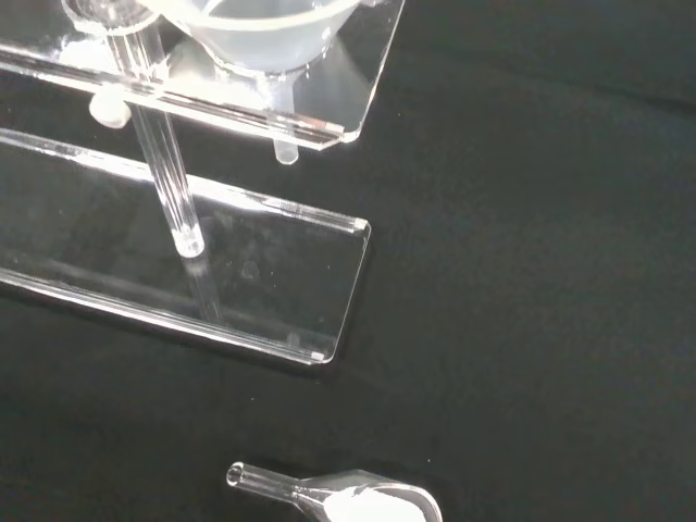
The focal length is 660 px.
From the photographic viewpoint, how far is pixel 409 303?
390mm

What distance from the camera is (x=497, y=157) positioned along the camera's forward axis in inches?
17.60

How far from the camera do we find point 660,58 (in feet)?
1.650

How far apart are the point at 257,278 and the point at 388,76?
0.186 metres

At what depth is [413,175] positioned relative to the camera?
1.429 ft

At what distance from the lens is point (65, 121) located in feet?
1.438

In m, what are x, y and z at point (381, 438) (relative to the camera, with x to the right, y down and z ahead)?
(0.016, 0.093, 0.350)

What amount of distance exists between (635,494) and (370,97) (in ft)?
0.841

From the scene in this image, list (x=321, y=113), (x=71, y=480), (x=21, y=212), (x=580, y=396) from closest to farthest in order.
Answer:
(x=321, y=113) → (x=71, y=480) → (x=580, y=396) → (x=21, y=212)

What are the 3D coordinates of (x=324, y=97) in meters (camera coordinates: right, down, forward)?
(-0.009, -0.055, 0.220)

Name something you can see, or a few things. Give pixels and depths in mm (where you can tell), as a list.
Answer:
- clear funnel stand (218, 273)
- translucent white funnel (264, 29): 185 mm

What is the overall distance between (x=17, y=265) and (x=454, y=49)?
0.330 meters

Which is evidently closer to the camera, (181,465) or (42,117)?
(181,465)

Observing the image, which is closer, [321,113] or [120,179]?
[321,113]

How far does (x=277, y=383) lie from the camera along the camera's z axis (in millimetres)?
361

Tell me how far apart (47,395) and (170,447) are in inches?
2.82

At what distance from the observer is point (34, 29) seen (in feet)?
0.745

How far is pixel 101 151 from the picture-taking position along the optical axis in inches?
16.85
